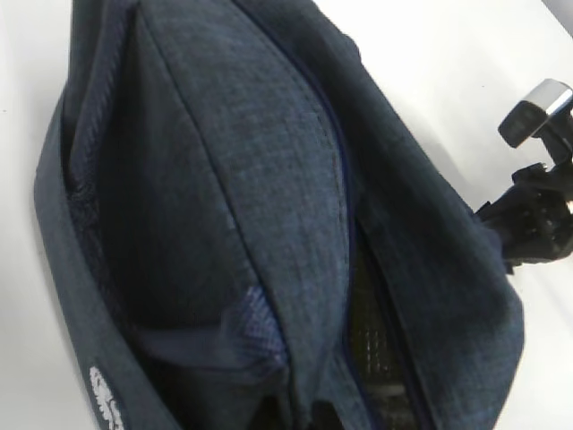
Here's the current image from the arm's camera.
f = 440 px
The depth of point (546, 359) is 38.9 centimetres.
From the look of it, point (407, 51) is 53.2 centimetres from the camera.
The camera's distance to point (452, 144) comes out to 48.0 centimetres.
